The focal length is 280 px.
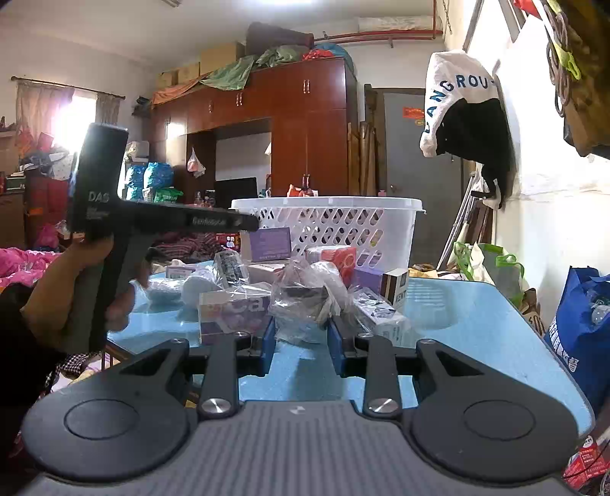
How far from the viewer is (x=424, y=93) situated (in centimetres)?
248.7

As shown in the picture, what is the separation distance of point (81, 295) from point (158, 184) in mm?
3312

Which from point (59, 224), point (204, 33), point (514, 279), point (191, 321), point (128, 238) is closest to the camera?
point (128, 238)

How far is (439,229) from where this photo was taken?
8.337 ft

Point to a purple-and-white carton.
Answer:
(233, 309)

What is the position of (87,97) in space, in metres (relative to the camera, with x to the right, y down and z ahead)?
(-2.875, -2.115, 2.543)

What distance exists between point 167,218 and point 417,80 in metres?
3.278

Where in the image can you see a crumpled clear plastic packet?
(301, 305)

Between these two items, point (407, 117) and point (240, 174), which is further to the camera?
point (240, 174)

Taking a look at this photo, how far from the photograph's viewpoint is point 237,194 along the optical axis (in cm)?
318.6

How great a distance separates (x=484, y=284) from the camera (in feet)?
1.329

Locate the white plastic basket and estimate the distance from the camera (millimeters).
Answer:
(328,202), 350 millimeters

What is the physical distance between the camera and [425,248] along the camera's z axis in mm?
2603

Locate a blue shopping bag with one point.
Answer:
[583, 336]

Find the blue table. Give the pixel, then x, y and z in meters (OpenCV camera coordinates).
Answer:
[477,328], at (0.185, 0.078, 0.251)

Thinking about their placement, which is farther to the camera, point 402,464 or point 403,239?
point 403,239

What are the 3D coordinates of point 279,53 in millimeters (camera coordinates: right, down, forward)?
(-231, -2110, 2438)

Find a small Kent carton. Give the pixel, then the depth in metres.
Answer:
(395,286), 0.246 metres

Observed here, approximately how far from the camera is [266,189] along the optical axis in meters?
3.167

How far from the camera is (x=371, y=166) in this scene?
2716 mm

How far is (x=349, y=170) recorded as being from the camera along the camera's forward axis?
2510mm

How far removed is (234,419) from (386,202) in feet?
1.010

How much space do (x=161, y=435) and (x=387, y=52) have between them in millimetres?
3585
